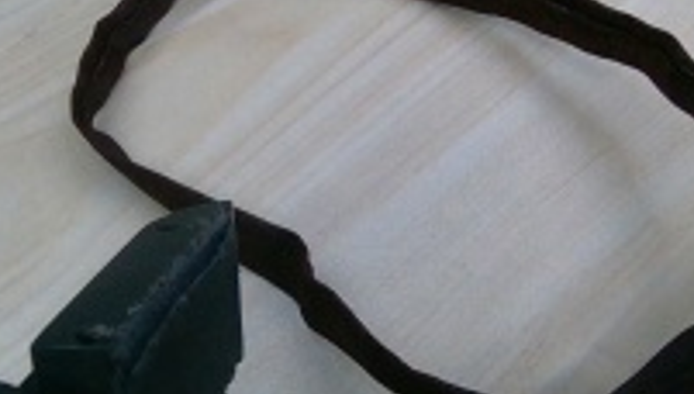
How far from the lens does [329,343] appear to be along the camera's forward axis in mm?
149

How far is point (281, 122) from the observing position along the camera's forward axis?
6.94 inches

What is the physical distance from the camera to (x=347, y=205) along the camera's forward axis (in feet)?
0.538

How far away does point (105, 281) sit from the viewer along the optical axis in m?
0.079

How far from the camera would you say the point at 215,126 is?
17.7cm

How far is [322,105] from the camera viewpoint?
6.98 inches

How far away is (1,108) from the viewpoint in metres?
0.186

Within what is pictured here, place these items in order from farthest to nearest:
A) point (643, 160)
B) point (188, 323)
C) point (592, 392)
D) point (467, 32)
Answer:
point (467, 32), point (643, 160), point (592, 392), point (188, 323)

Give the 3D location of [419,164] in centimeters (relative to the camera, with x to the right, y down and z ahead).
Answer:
(1.6, -0.7, 16.7)

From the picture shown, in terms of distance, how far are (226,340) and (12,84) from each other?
12.5 centimetres

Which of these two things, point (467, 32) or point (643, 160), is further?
point (467, 32)

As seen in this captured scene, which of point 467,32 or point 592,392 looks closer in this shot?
point 592,392

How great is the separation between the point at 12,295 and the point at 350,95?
8.4cm

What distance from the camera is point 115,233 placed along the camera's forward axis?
0.167 meters

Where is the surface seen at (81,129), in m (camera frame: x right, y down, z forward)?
(-0.059, -0.015, 0.174)

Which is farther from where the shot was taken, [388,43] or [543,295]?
[388,43]

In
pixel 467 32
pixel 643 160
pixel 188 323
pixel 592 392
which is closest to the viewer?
pixel 188 323

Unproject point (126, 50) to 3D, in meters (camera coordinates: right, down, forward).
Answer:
(-0.053, -0.036, 0.189)

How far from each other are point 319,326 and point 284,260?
0.015 meters

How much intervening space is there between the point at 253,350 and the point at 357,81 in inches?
2.69

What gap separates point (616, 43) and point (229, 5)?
97 mm

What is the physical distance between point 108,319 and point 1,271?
0.106 meters

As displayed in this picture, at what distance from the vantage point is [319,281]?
15.3 cm
